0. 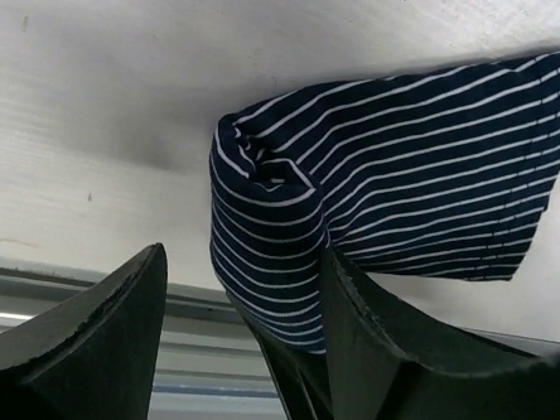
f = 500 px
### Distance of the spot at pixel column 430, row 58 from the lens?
16.0 centimetres

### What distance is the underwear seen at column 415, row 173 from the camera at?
18.3 centimetres

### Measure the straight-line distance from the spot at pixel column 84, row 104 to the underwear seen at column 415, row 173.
11.6 centimetres

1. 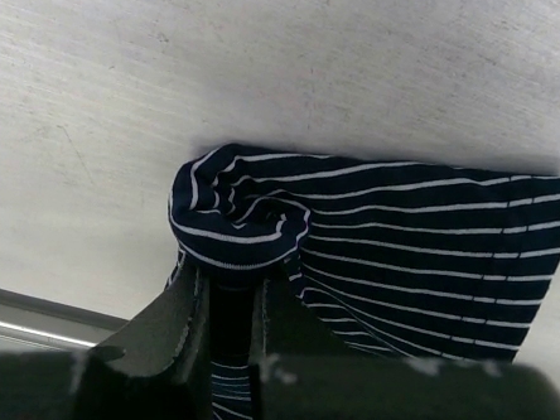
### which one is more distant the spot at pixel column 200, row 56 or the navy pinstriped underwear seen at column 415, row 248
the navy pinstriped underwear seen at column 415, row 248

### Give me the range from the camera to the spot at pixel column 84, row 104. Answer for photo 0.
14.6 centimetres

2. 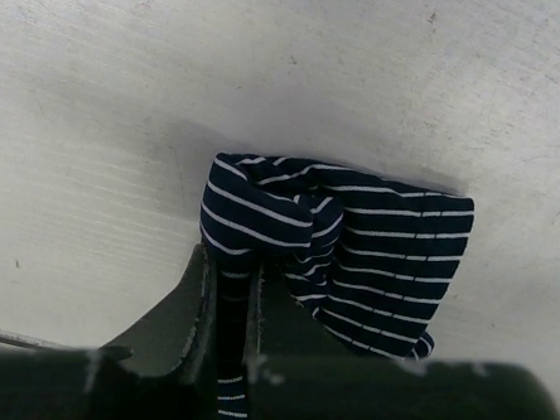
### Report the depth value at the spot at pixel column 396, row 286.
15.7 centimetres

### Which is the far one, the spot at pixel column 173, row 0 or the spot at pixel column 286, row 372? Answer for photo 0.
the spot at pixel column 286, row 372

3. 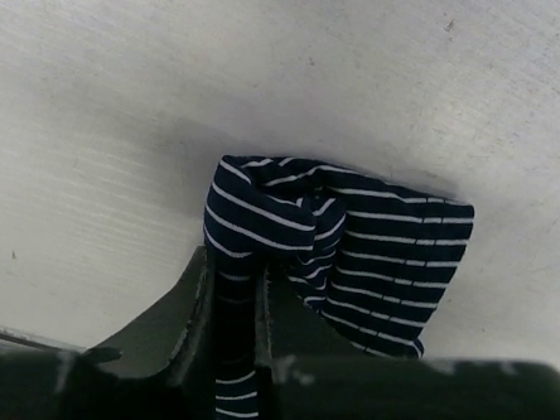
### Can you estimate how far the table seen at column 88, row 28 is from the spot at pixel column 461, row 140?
10.9 centimetres

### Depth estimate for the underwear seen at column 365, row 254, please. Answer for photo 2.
15.4 centimetres

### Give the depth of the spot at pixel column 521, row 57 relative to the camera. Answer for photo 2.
13.2 centimetres

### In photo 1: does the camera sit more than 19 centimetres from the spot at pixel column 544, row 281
nope

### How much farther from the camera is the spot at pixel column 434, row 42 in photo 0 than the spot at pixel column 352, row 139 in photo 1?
2.7 centimetres

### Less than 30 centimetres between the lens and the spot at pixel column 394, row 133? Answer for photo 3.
yep

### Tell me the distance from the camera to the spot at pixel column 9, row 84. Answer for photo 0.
13.7 centimetres

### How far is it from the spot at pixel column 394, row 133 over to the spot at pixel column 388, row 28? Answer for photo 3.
3.2 centimetres

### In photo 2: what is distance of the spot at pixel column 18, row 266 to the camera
17.6 centimetres

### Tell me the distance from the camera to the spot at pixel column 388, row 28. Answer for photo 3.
12.7 centimetres

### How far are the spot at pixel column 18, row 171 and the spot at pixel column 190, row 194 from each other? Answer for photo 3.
5.4 centimetres

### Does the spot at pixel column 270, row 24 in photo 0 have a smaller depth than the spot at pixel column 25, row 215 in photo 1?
yep

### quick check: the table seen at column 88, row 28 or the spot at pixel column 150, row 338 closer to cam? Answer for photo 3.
the spot at pixel column 150, row 338

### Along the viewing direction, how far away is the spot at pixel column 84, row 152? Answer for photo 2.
14.6 centimetres

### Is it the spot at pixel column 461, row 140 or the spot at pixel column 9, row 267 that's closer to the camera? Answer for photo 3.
the spot at pixel column 461, row 140

